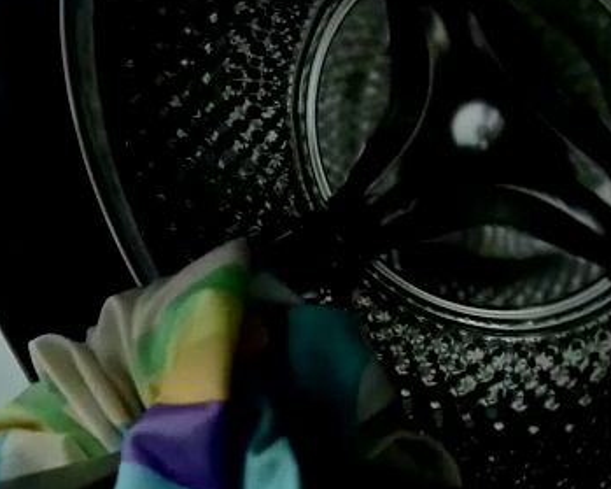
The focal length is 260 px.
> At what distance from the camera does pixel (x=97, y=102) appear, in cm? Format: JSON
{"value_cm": 12.5}
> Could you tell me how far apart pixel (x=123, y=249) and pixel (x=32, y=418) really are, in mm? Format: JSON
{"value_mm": 111}
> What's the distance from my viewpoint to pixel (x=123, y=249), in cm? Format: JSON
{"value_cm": 14.1}
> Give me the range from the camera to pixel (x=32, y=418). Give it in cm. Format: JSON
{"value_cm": 6.2}
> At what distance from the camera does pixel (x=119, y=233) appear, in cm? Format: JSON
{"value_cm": 14.1}
